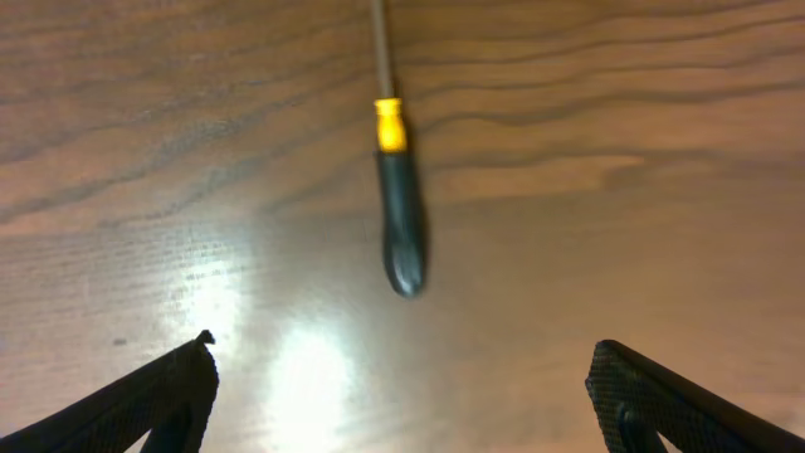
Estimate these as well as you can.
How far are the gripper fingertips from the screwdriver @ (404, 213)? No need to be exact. 11 cm.
